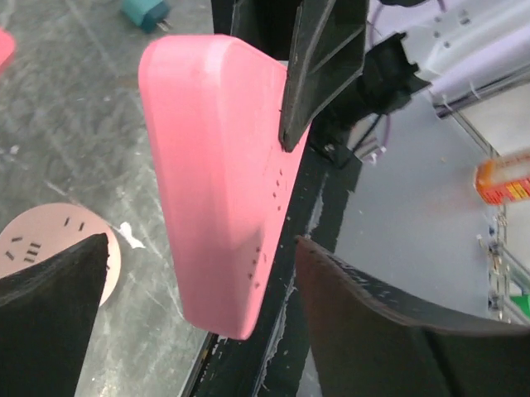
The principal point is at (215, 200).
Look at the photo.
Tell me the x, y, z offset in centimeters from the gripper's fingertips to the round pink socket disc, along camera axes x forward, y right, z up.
(15.2, -12.8, -0.2)
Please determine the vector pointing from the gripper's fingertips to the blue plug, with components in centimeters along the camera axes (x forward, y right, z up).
(27.0, -8.0, 23.5)
